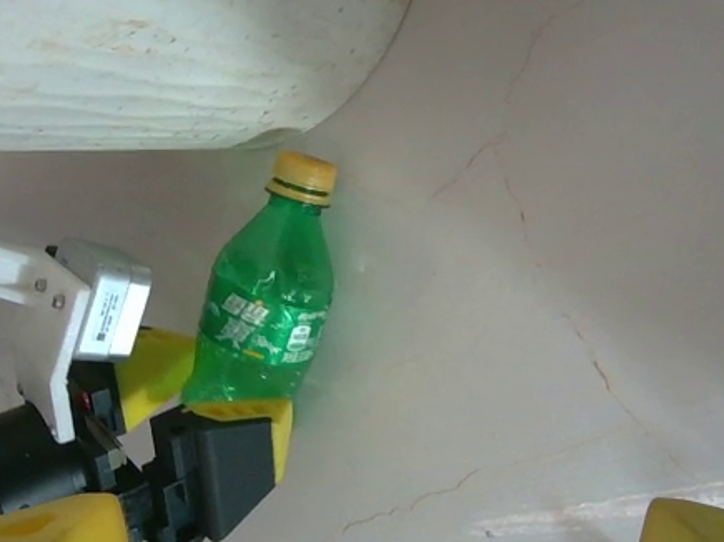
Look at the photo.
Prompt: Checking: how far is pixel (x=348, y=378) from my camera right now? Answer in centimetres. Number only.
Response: 34.6

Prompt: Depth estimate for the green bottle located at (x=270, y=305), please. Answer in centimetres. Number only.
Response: 30.3

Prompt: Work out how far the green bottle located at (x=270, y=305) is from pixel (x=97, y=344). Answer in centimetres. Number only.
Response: 7.8

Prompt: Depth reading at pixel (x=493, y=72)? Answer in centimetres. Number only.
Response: 28.8

